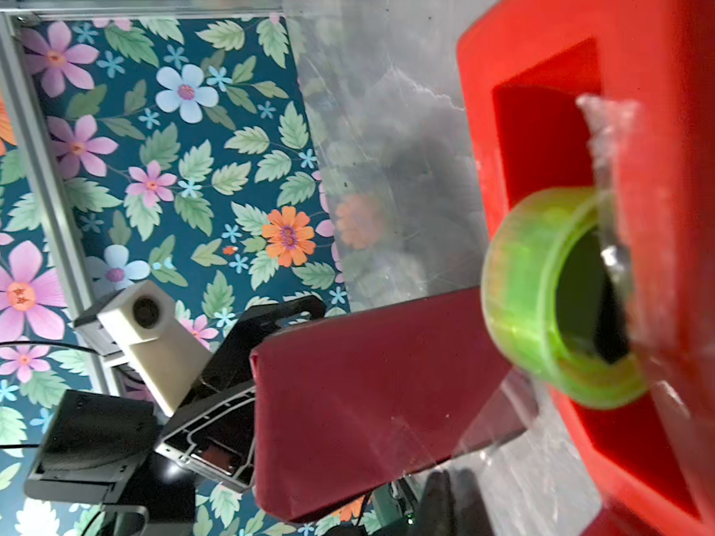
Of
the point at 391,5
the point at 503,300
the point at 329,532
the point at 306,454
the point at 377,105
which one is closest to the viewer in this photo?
the point at 503,300

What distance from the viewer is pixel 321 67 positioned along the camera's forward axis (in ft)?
1.745

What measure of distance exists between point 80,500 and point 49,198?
49.3 centimetres

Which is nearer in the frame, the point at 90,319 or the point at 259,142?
the point at 90,319

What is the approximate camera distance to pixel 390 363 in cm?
20.8

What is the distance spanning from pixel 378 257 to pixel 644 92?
43.8 centimetres

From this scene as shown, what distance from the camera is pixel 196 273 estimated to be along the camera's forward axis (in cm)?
80.3

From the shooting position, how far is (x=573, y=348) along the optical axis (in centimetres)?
6.8

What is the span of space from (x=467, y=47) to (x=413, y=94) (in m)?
0.206

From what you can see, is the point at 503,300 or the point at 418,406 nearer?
the point at 503,300

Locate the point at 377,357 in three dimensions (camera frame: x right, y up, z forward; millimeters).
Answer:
(12, -41, 208)

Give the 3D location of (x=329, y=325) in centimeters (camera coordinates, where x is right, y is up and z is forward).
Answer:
(-1.1, -2.6, 21.5)

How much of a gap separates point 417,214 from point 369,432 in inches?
6.97

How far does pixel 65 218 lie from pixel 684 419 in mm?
825

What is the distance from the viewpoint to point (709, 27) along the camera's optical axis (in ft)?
0.140

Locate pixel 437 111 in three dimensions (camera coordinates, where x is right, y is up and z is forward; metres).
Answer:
(0.052, 0.091, 0.252)

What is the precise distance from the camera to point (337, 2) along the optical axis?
0.407 meters

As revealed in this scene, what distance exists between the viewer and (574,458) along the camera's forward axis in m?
0.195

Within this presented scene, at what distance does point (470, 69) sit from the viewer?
0.089 metres

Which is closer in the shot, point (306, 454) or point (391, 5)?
point (306, 454)

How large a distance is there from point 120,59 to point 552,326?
2.769ft

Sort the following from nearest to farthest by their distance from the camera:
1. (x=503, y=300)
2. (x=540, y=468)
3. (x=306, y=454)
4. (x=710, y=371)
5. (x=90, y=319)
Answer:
(x=710, y=371), (x=503, y=300), (x=306, y=454), (x=540, y=468), (x=90, y=319)

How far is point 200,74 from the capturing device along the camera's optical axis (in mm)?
765
